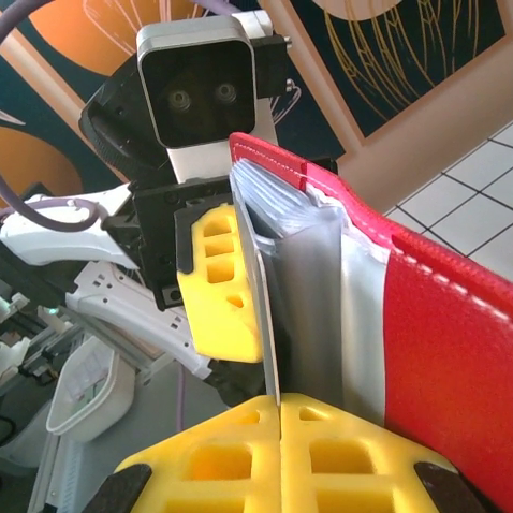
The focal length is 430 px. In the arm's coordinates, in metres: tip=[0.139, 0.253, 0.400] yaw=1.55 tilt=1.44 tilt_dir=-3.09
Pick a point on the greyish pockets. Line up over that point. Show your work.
Greyish pockets: at (319, 290)
Going straight down, the gripper lands: below the image
Error right in the image ≈ 0.022 m
Error up in the image ≈ 0.010 m
Image right, in the arm's axes = (cos(yaw), sin(yaw)) = (cos(1.55), sin(1.55)) = (0.021, 1.000)
Image up, in the arm's axes = (-sin(yaw), cos(yaw)) = (-1.000, 0.021)
Move = error right × image right + error up × image up = 0.022 × (0.021, 1.000) + 0.010 × (-1.000, 0.021) = (-0.010, 0.022) m
Goal = tip + move = (0.139, 0.253) + (-0.010, 0.022) = (0.129, 0.275) m
Distance to move = √((-0.010)² + 0.022²) = 0.024 m
Lined up before moving (within 0.02 m)? 0.024 ≥ 0.02, so no
